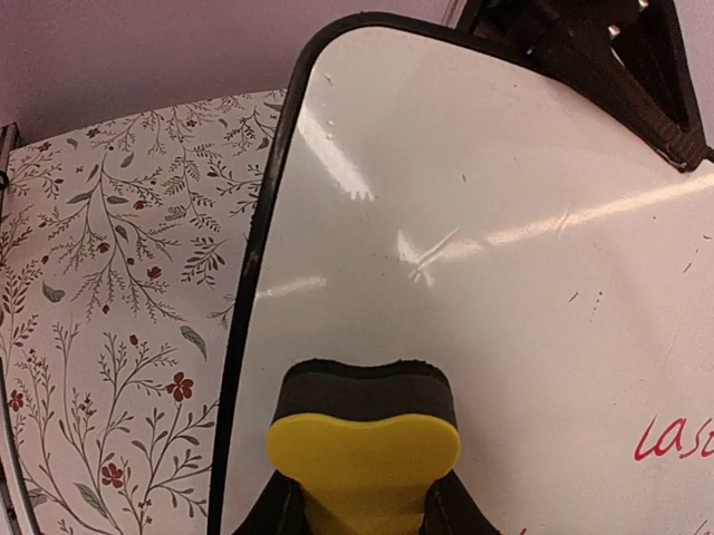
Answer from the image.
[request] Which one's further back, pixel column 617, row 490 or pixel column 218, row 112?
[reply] pixel column 218, row 112
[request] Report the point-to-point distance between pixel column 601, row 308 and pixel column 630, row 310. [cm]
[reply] 1.4
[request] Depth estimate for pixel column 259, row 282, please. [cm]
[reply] 11.1
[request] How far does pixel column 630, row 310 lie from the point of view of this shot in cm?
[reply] 10.8
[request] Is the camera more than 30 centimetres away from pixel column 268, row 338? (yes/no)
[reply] No
